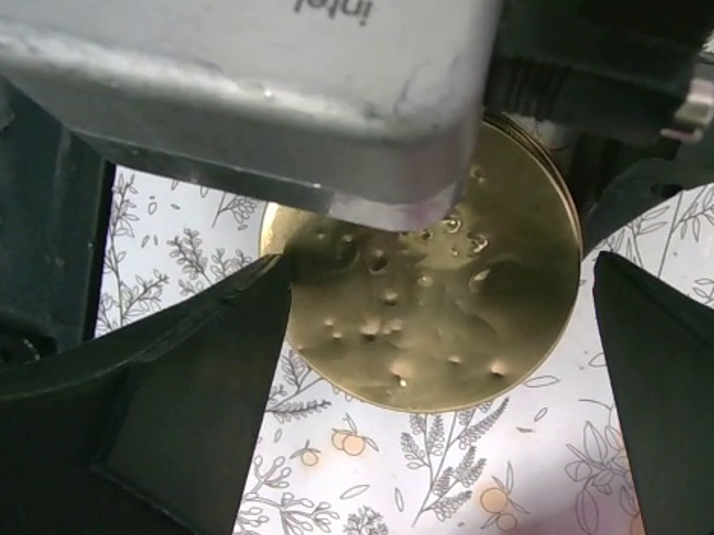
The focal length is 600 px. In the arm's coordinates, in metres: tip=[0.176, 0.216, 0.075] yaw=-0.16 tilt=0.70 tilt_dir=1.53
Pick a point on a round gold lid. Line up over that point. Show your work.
Round gold lid: pixel (432, 319)
Spot straight below the gripper: (441, 267)
Offset right in the picture ≈ -0.002 m
Offset up in the picture ≈ -0.014 m
Picture right, in the arm's axes = (cos(yaw), sin(yaw)) = (cos(-0.16), sin(-0.16)) = (0.987, -0.159)
Picture up, in the arm's axes = (-sin(yaw), cos(yaw)) = (0.159, 0.987)
Move = offset right × picture right + offset up × picture up = -0.002 × (0.987, -0.159) + (-0.014) × (0.159, 0.987) = (-0.004, -0.013) m
Target = tip + move = (0.176, 0.216) + (-0.004, -0.013) = (0.172, 0.203) m
Distance to move = √((-0.004)² + (-0.013)²) = 0.014 m
Lined up before the move (within 0.02 m)? 0.014 < 0.02, so yes
